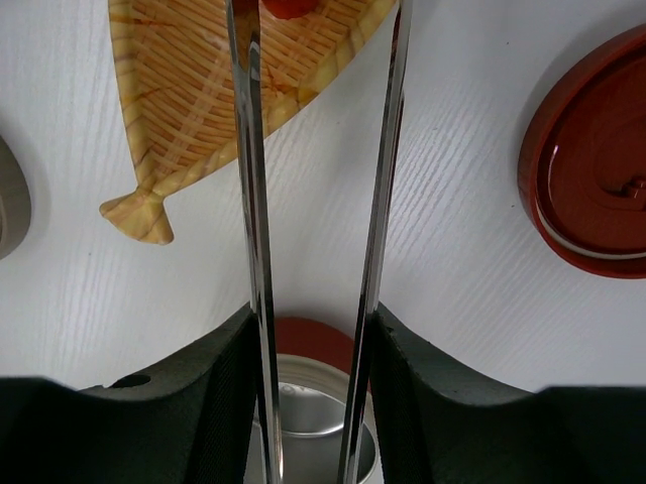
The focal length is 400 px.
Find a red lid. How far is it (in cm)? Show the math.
Location: (581, 166)
Opposite edges: (582, 61), (582, 267)
Size in pixels = 267 - 61 = 206 px
Physical size ≈ 9.8 cm
Depth = focal length × physical size / size in pixels = 400 × 9.8 / 206 = 19.0 cm
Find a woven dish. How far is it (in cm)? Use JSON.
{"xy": [169, 42], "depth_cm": 15.8}
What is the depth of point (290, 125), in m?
0.19
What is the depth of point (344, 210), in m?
0.21
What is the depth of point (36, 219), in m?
0.23
